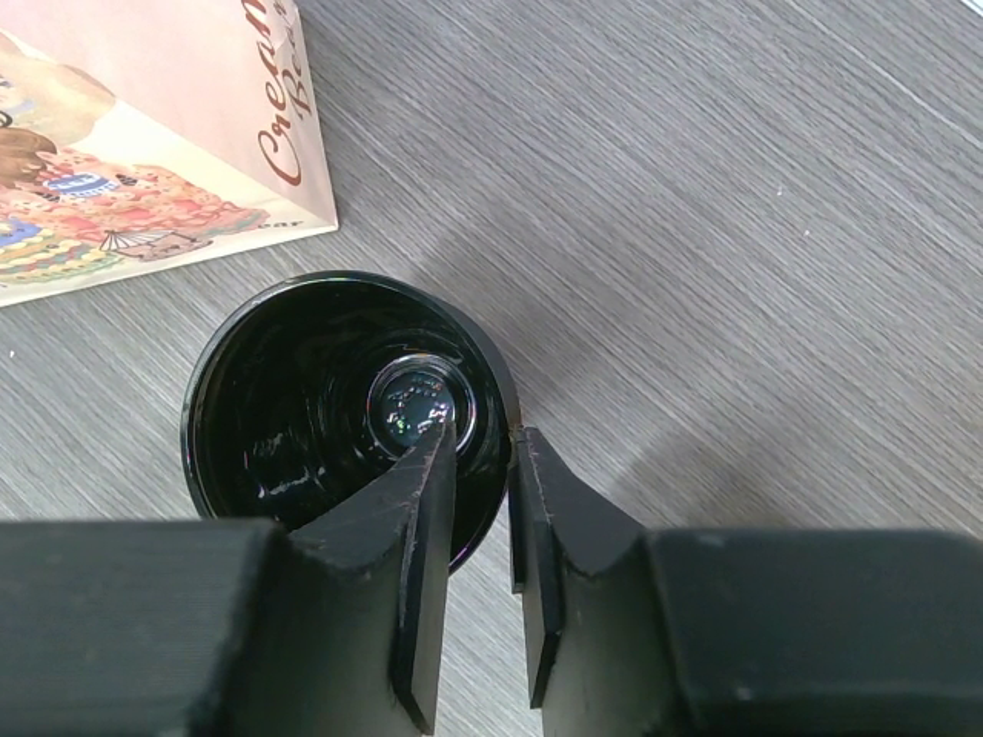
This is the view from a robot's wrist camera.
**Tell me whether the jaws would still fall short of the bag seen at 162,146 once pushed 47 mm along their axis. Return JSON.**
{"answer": true}

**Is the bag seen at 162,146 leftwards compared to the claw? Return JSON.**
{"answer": true}

